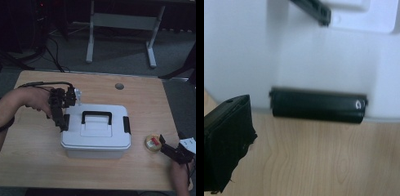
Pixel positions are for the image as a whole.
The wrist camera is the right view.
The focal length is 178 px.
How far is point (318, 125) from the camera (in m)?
0.284
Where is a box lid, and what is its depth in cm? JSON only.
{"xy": [263, 49], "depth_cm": 12.3}
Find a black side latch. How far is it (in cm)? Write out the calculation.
Position in the image: (317, 105)
Opposite edges: (270, 101), (365, 109)
Size in the image = sqrt((365 - 270)**2 + (109 - 101)**2) = 95 px
Physical size ~ 6.8 cm
Depth = focal length * physical size / size in the image = 178 * 6.8 / 95 = 12.7 cm
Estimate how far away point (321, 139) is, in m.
0.288
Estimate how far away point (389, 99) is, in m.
0.131
